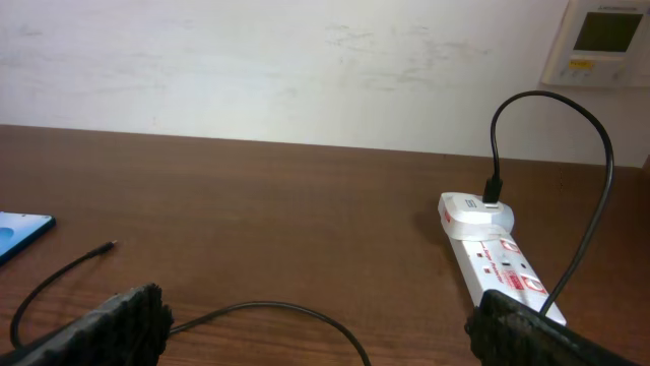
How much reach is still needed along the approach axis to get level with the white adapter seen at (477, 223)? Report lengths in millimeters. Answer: 224
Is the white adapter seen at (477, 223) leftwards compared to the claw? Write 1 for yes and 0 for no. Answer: 0
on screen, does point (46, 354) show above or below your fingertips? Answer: below
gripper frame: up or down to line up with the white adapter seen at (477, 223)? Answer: down
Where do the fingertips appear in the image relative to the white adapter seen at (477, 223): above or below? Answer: below
